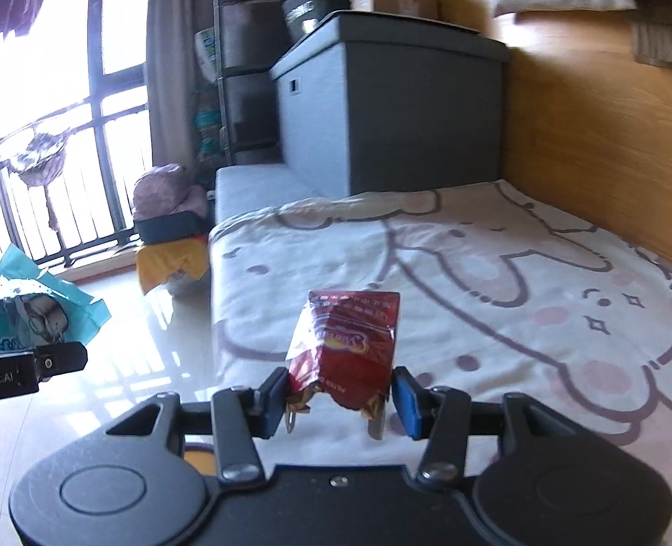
the spot at [322, 398] or the spot at [226, 311] nearer to camera
Answer:
spot at [322, 398]
Compute the depth of the spot at [619, 352] in camera coordinates. I need it in m.
Answer:
0.232
does the spot at [198, 301] sit further than 3 m away from the lens
Yes or no?
Answer:
no
